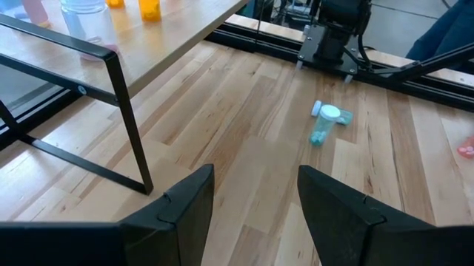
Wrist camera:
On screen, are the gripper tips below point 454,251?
No
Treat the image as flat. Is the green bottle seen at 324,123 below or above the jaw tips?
Above
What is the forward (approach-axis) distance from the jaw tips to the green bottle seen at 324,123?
0.228 m
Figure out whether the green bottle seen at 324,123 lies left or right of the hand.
Right
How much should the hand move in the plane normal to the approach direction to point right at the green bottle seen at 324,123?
0.111 m to the right; 0.045 m down
